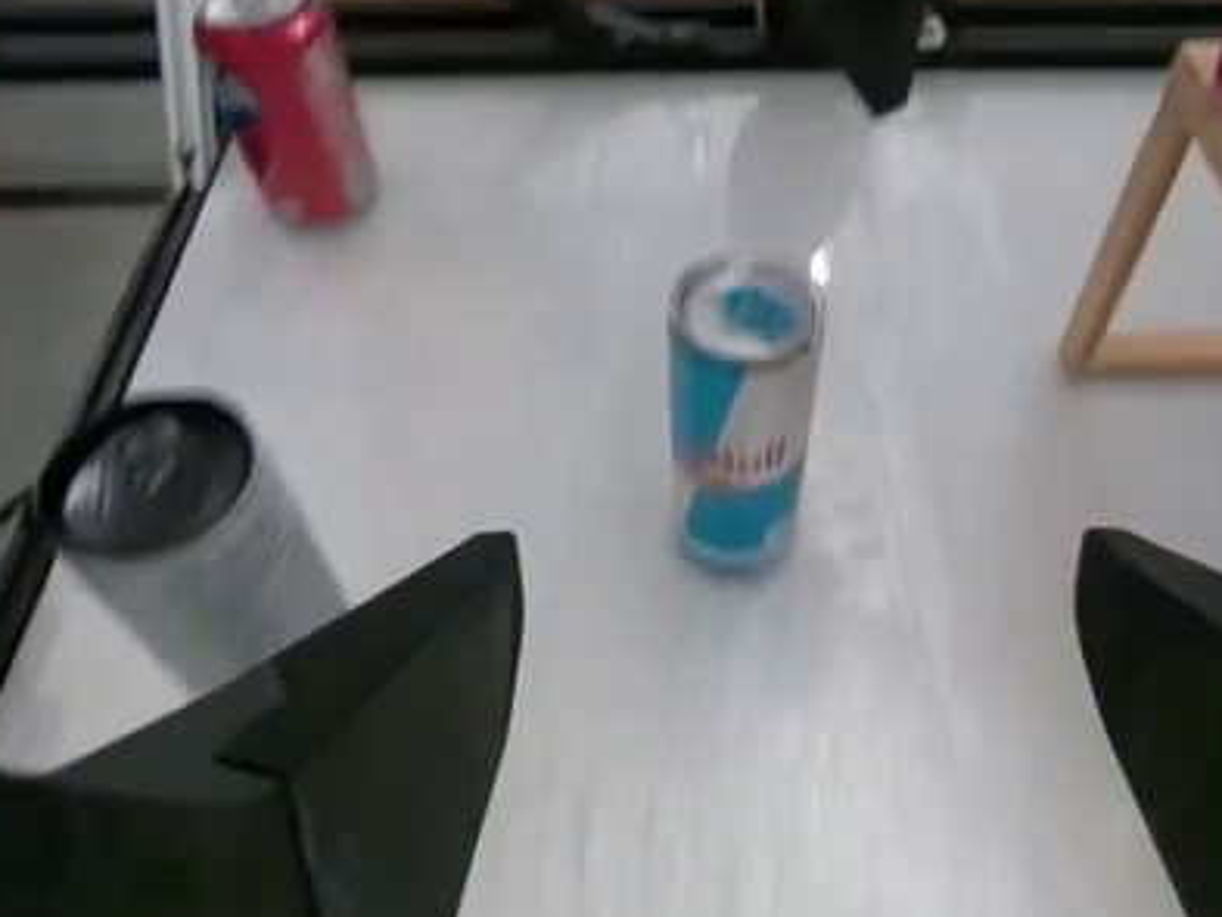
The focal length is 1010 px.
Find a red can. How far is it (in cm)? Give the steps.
Position in the image: (284, 97)
Edge pixels: (220, 114), (345, 77)
Size in pixels = √((345 - 220)² + (114 - 77)²) = 130 px
True size ≈ 6.2 cm
Distance from the camera = focal length × true size / size in pixels = 1010 × 6.2 / 130 = 48.2 cm
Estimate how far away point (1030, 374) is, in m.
0.494
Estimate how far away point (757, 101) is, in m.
0.636
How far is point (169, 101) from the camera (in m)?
0.566
